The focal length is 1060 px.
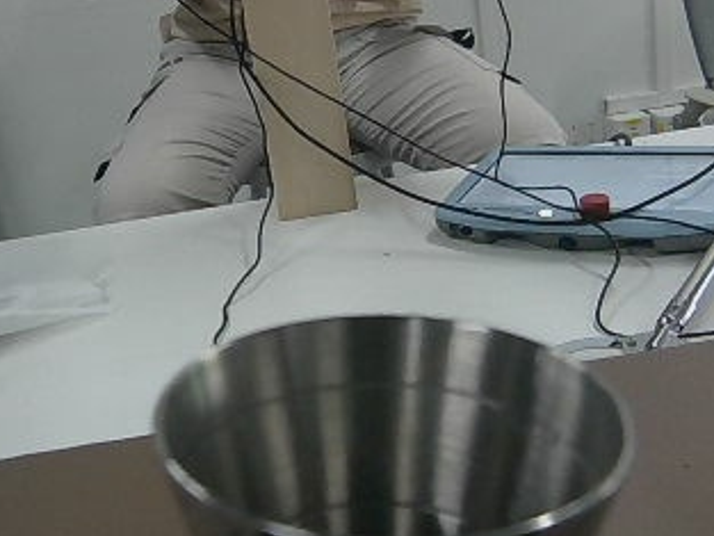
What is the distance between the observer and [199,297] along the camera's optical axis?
1068mm

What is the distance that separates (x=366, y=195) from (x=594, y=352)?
0.485 meters

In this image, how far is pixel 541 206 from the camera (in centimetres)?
108.7

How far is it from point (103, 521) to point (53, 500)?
0.133 feet

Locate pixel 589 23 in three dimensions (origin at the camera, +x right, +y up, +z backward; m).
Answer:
(0.566, 0.595, -2.584)

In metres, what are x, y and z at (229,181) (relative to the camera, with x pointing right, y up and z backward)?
(-0.176, 0.119, -1.449)

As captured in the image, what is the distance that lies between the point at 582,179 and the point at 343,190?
0.883ft

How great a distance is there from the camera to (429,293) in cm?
101.4

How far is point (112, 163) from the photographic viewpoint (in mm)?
1409

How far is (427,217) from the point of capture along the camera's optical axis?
3.891ft

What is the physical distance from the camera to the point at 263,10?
1142mm

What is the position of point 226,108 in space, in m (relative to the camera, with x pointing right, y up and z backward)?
(-0.183, 0.225, -1.478)

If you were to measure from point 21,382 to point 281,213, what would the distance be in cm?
39.4

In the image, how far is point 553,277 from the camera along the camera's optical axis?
1011 mm

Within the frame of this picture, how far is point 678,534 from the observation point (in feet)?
1.654

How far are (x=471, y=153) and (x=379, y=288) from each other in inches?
17.90

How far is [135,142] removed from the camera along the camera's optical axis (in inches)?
56.20

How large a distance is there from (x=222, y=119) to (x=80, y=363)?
0.583 m
